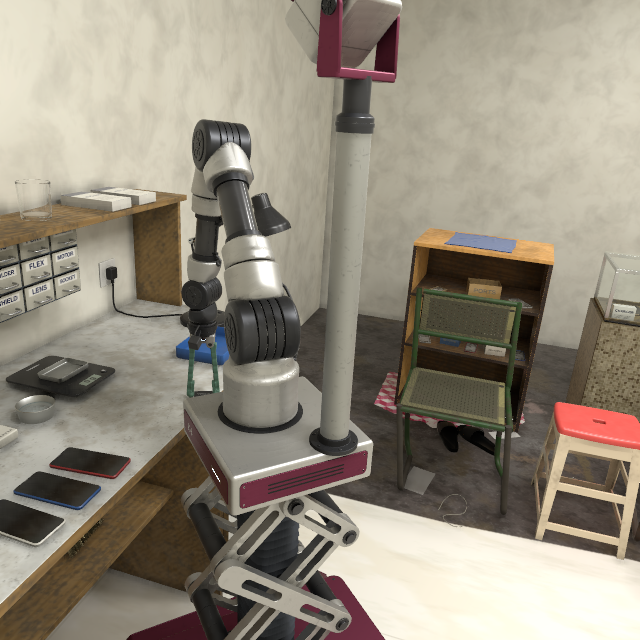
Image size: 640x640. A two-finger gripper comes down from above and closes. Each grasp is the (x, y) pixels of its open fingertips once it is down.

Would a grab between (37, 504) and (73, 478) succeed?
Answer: Yes

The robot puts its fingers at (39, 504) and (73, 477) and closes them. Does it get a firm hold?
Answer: Yes

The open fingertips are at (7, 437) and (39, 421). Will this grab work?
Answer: No

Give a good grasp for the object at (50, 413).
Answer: [[24, 425], [55, 411]]

